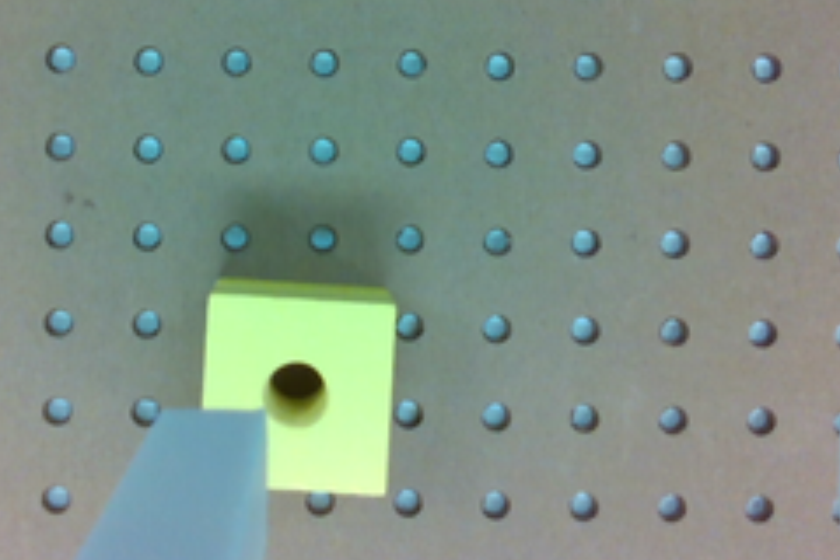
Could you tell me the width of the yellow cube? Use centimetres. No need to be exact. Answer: Just about 5 cm.
